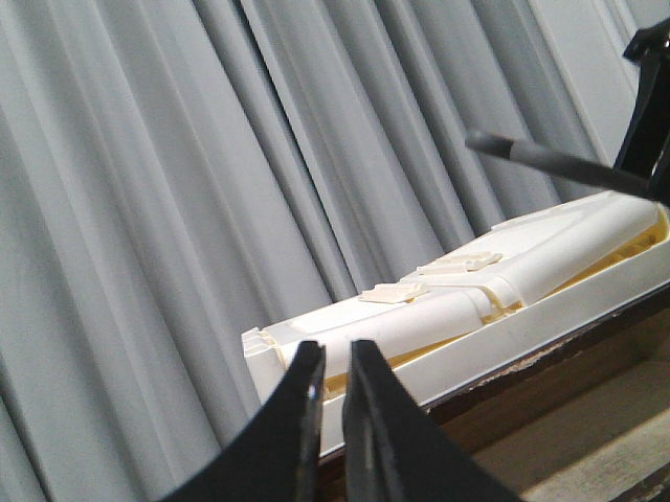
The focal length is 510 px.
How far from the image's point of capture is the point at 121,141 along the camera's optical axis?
84.8 cm

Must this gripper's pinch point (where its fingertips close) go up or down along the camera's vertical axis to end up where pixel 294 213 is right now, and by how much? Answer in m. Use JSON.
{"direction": "up", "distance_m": 0.061}

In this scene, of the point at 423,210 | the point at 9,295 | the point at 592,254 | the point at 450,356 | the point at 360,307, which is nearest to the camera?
the point at 450,356

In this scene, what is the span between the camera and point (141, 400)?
0.792m

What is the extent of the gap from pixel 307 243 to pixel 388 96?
31.3 cm

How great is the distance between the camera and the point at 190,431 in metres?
0.793

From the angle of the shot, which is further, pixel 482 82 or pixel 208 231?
pixel 482 82

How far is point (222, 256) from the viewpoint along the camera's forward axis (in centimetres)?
84.8

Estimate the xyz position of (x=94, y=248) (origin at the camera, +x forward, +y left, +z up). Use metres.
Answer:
(0.791, 0.366, -0.028)

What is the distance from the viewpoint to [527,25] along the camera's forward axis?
1095mm

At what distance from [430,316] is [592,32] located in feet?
3.260

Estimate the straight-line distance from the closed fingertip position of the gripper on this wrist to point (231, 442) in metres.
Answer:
0.047

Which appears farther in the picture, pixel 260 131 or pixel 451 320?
pixel 260 131

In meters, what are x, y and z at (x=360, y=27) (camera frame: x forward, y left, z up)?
(0.948, -0.046, 0.371)

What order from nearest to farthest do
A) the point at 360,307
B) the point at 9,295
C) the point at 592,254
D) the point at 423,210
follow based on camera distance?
the point at 592,254
the point at 360,307
the point at 9,295
the point at 423,210

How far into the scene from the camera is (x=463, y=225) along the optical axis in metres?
0.946

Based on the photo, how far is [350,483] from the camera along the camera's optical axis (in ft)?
0.315

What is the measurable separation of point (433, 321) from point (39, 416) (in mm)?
683

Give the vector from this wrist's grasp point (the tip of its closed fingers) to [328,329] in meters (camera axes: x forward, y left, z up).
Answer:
(0.233, 0.005, -0.035)

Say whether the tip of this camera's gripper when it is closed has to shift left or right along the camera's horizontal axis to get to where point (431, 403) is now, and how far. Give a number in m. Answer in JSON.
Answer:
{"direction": "right", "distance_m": 0.062}

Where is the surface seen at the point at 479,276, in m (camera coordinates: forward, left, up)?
(0.385, -0.108, -0.035)

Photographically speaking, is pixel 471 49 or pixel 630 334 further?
pixel 471 49

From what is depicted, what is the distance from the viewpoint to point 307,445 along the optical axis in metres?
0.073

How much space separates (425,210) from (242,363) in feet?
1.385

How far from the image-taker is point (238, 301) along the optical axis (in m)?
0.839

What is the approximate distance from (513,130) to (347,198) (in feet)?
1.226

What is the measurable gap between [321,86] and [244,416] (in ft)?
1.883
